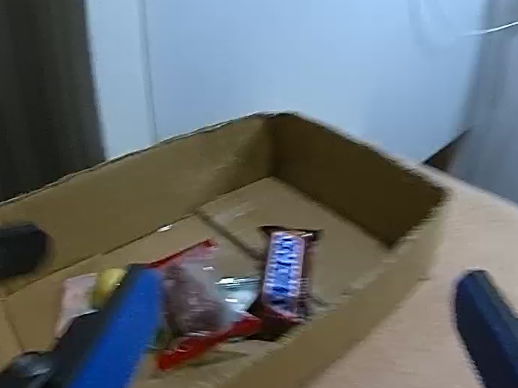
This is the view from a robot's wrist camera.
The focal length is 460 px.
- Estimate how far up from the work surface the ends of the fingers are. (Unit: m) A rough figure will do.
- ~0.12 metres
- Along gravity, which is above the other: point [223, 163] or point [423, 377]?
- point [223, 163]
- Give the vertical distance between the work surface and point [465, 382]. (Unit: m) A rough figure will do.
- ~0.00 metres
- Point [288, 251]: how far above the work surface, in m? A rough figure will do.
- ~0.03 metres
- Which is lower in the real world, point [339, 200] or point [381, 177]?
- point [339, 200]
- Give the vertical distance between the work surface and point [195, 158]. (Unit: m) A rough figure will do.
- ~0.04 metres
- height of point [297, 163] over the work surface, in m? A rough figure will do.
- ~0.03 metres
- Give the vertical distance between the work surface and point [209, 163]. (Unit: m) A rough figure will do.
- ~0.04 metres
